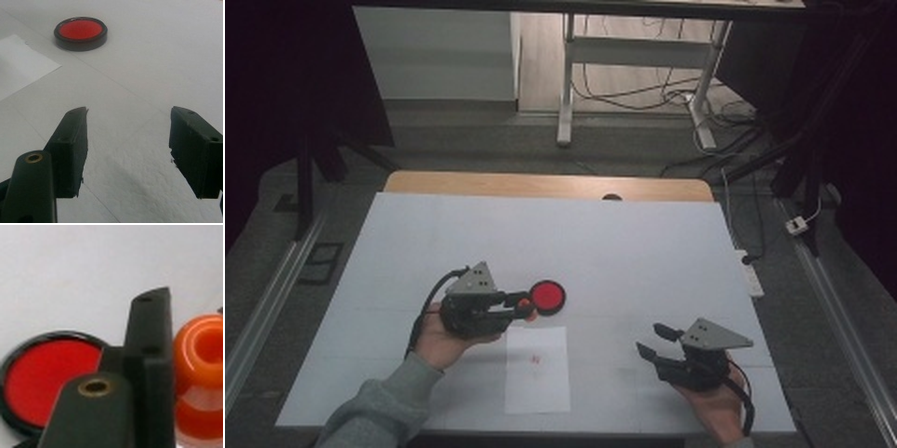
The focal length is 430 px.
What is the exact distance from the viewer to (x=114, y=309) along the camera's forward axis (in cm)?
27.4

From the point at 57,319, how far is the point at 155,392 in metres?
0.194

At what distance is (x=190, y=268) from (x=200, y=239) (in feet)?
0.121

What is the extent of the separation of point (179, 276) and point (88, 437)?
0.243 metres

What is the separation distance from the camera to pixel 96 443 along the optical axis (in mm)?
63

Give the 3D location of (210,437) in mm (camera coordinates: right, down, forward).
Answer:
(24, 25, 101)

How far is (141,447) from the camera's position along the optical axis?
0.084 meters

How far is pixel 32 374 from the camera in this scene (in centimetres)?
22.7

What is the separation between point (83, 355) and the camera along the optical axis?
9.25 inches

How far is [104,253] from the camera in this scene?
312 millimetres

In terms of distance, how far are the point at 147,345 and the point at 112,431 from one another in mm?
24

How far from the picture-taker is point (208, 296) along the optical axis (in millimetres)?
282

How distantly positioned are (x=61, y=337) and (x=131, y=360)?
163 millimetres

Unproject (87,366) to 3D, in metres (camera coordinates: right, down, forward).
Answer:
(-0.012, 0.016, 0.230)

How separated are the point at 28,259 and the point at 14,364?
103 millimetres

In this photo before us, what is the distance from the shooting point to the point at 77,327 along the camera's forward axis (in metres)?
0.265

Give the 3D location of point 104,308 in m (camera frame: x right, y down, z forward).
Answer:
(-0.003, -0.018, 0.275)

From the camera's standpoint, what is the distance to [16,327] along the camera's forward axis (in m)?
0.265
